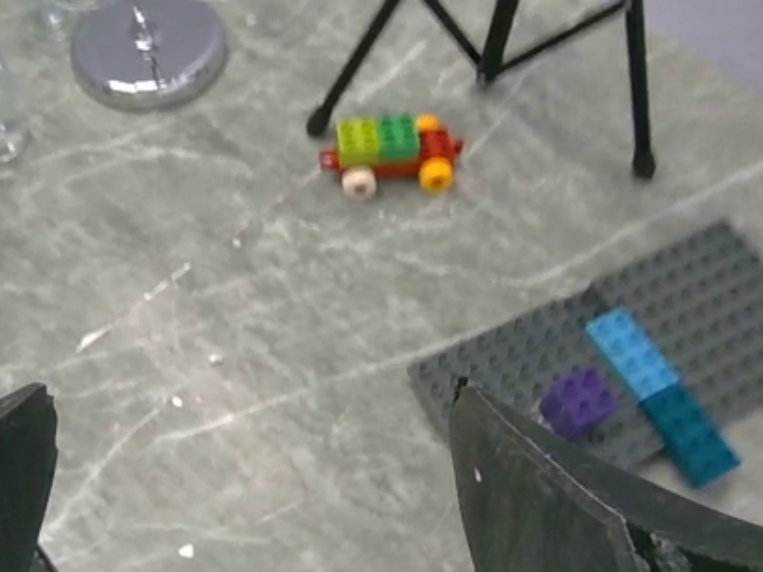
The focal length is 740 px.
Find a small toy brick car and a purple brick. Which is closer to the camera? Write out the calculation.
Small toy brick car: pixel (390, 147), depth ≈ 58.4 cm
Purple brick: pixel (578, 400), depth ≈ 46.9 cm
Depths: 46.9 < 58.4
Closer to the camera: purple brick
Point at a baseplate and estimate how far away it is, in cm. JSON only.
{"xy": [737, 334], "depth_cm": 53.2}
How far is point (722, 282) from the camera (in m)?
0.552
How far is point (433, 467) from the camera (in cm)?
51.1
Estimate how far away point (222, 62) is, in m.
0.689
